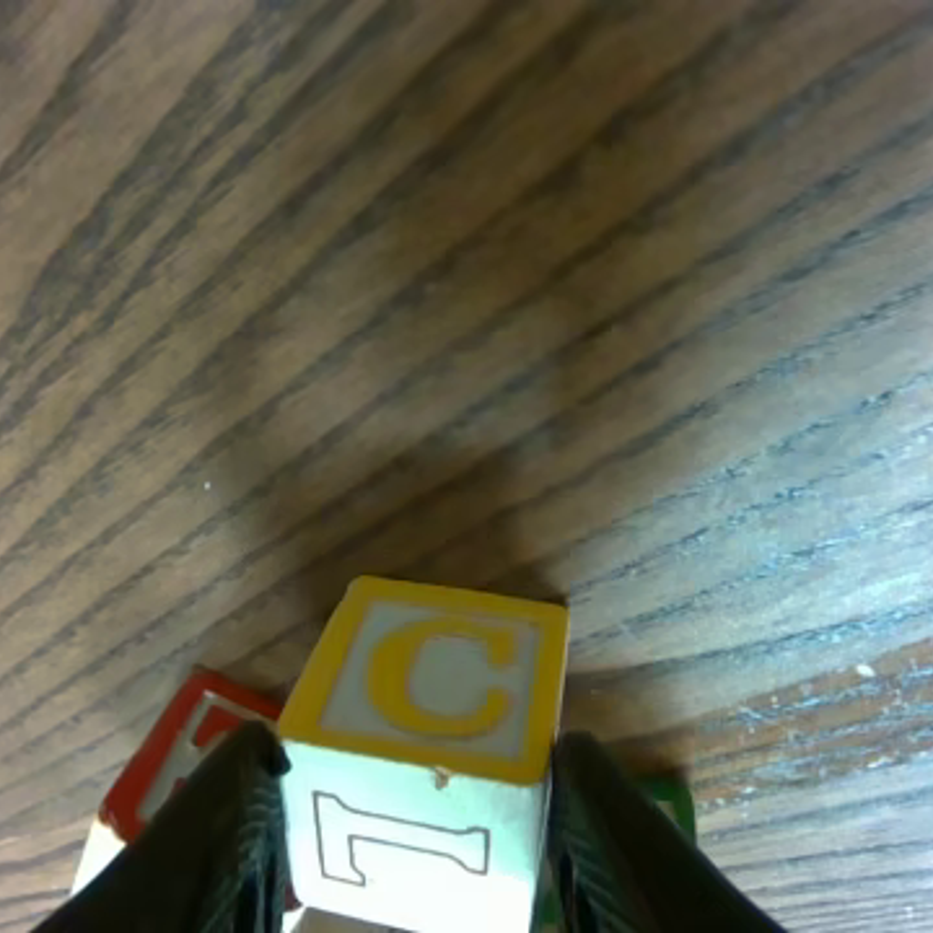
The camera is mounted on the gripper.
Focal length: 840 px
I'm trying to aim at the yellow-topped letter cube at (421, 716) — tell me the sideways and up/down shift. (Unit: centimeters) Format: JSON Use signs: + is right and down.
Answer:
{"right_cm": -0.2, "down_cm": -0.7}
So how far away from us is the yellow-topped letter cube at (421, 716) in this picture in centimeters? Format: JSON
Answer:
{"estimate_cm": 9.2}
